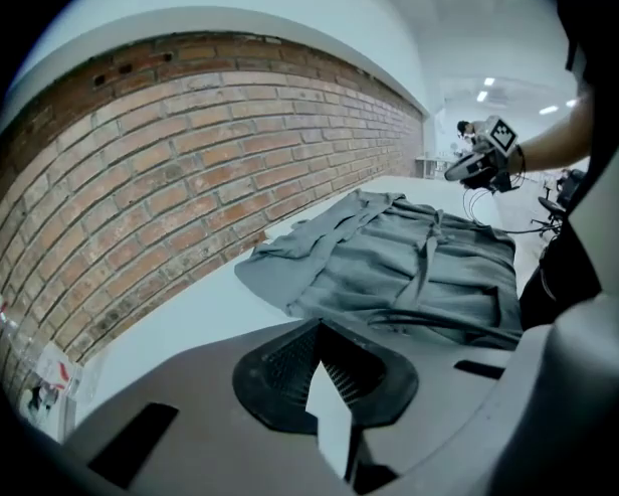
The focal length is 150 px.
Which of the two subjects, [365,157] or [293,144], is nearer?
[293,144]

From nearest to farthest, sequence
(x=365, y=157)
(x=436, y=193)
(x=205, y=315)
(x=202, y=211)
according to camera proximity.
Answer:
(x=205, y=315) < (x=202, y=211) < (x=436, y=193) < (x=365, y=157)

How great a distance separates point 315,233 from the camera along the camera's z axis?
1.101 feet

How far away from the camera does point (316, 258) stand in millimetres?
288

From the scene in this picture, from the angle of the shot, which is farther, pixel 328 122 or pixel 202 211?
pixel 328 122

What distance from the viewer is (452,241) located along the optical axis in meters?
0.23

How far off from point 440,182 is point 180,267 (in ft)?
3.63

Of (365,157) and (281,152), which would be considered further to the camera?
(365,157)

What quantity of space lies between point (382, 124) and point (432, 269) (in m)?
1.18

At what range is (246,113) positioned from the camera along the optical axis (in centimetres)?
35.7

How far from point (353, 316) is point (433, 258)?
18.1 centimetres

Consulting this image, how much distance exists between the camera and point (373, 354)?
0.06m

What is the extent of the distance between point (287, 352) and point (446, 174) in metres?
0.43

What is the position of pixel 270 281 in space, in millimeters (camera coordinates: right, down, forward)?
(-72, 61, 274)

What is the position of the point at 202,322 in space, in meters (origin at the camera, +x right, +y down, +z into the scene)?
(-0.201, 0.138, 0.236)

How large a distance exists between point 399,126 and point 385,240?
4.967ft

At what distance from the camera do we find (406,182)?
2.070 feet

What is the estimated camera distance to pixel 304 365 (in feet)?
0.29

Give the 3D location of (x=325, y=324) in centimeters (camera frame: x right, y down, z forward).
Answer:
(1.0, 5.3, 9.7)

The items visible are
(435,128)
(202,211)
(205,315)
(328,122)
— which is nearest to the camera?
(205,315)

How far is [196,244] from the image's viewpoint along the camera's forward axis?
0.39m

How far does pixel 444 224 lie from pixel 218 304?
0.51 m

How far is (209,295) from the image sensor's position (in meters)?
0.30
